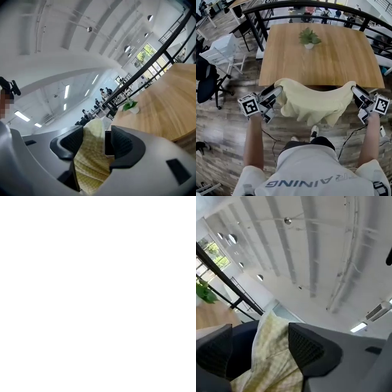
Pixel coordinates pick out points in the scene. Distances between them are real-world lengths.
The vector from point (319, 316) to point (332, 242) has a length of 15.1 ft.
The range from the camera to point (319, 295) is 17.7 ft.
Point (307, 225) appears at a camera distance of 8.2 ft.
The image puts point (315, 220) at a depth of 7.6 ft.
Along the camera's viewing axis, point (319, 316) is 20.5 ft out.
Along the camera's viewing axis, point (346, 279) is 10.2 ft out.
